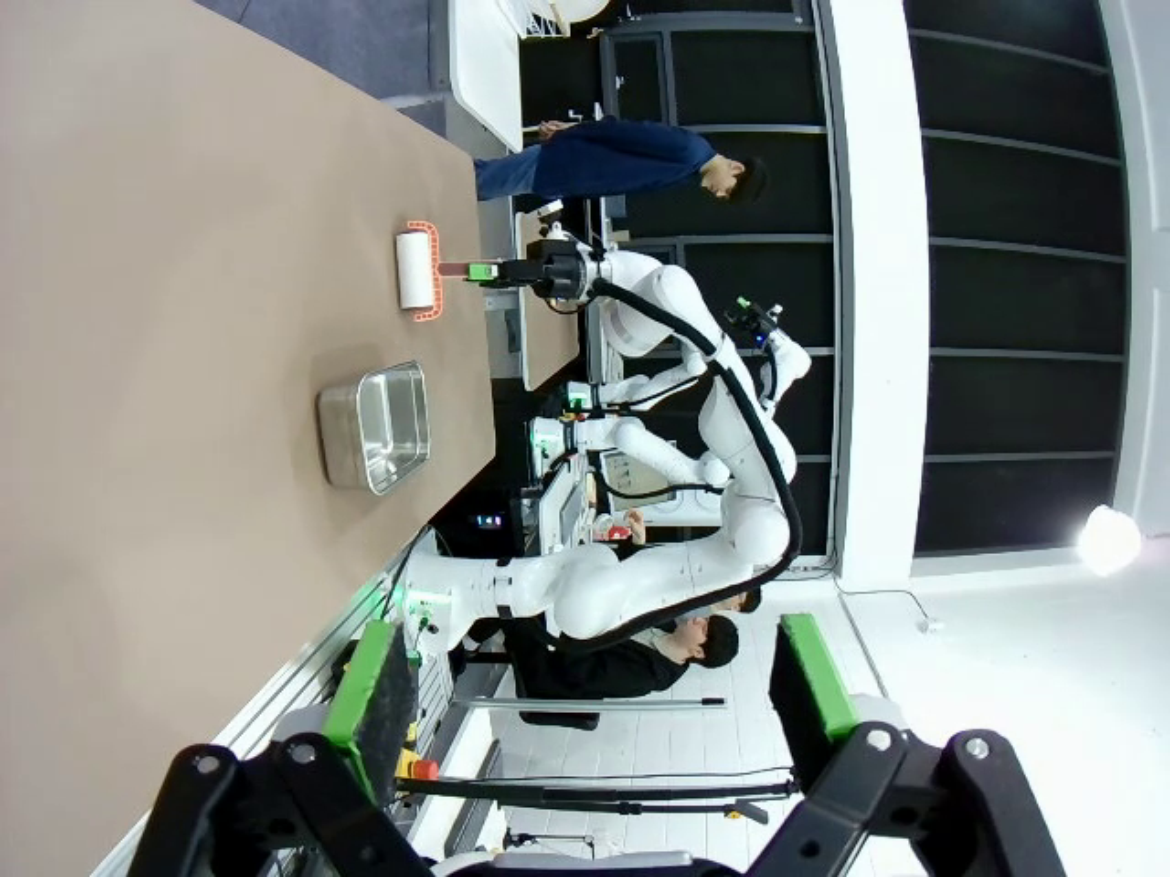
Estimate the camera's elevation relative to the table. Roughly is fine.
36cm.
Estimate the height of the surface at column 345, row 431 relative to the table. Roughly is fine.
3cm.
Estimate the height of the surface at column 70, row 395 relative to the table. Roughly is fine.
0cm.
